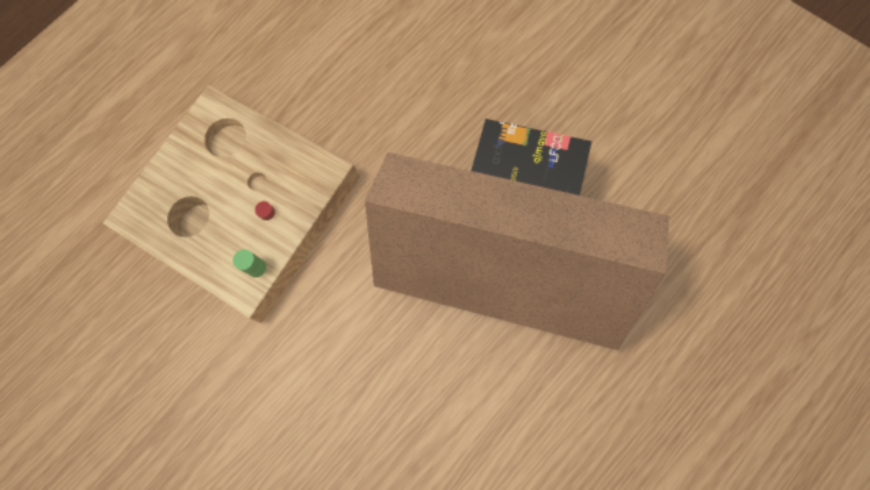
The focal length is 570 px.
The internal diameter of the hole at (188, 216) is 3.1 cm.
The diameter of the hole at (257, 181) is 1.4 cm.
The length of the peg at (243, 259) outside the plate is 2.4 cm.
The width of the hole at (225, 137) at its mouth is 3.1 cm.
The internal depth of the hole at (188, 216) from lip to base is 1.9 cm.
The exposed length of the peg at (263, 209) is 0.8 cm.
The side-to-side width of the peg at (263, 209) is 1.2 cm.
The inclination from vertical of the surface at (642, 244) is 68°.
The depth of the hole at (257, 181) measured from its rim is 0.6 cm.
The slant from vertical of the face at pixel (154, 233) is 90°.
